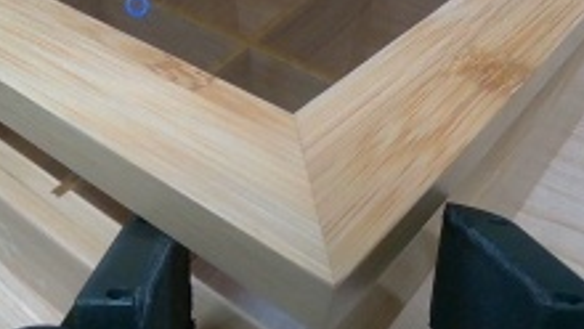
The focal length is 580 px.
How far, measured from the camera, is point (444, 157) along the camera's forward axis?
0.088m

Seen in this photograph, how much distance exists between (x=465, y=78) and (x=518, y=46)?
0.020 meters

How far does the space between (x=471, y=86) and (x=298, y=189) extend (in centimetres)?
3.9

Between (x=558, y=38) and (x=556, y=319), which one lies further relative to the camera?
(x=558, y=38)

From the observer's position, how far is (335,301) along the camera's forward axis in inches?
2.87

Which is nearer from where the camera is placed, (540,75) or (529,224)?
(540,75)

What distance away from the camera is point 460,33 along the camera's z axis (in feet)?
0.392

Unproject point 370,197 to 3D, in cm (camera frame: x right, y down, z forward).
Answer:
(1.1, 0.5, 8.1)

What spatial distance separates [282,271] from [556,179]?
0.189 meters

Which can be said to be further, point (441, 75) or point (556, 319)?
point (441, 75)

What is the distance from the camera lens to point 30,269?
17.5 centimetres

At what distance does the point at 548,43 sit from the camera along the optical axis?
117 millimetres

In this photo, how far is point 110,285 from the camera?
0.071 meters

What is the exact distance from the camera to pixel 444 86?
10.1 centimetres

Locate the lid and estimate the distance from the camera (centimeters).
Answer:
(226, 131), 8.9 centimeters

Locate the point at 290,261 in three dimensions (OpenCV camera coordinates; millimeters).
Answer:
(0, 12, 73)

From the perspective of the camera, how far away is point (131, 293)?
6.9 centimetres
